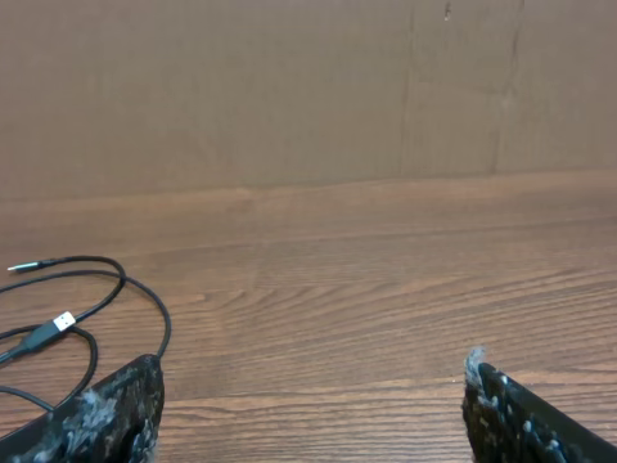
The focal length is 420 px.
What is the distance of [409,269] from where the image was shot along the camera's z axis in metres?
0.42

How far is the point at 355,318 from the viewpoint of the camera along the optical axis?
0.36m

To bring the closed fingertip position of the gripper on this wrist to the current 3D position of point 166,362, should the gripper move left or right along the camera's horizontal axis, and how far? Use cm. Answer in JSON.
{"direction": "left", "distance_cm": 11.3}

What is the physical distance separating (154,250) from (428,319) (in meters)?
0.31

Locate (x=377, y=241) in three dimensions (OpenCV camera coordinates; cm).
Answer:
(7.8, 1.1, 47.5)

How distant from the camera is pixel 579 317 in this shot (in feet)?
1.15

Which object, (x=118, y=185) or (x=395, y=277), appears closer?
(x=395, y=277)

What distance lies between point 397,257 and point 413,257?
0.02 meters

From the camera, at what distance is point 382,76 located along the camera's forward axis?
563mm

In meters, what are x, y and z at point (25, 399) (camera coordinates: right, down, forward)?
(-0.204, 0.121, 0.303)

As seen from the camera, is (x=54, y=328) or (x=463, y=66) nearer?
(x=54, y=328)

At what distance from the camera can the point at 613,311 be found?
0.35 meters

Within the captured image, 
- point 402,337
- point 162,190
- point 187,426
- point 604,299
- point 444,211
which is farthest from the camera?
point 162,190

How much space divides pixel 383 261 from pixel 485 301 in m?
0.11

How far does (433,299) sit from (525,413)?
1.055 ft

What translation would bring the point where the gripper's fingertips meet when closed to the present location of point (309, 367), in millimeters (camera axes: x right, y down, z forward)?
(-1, 69, 223)

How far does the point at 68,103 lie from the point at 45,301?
293 mm

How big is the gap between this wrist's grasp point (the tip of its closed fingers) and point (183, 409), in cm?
23.2

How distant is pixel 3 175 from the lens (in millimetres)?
606

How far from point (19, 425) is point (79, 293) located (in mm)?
147

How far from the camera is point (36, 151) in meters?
0.59

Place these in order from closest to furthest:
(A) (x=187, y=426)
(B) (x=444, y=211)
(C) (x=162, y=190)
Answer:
(A) (x=187, y=426) < (B) (x=444, y=211) < (C) (x=162, y=190)

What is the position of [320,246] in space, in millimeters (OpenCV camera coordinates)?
(14, 16, 469)

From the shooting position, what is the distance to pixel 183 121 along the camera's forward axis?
1.903 feet

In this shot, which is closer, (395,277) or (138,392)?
(138,392)

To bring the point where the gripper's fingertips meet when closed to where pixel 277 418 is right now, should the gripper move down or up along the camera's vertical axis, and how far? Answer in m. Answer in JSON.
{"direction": "down", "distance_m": 0.092}

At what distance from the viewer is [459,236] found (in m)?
0.47
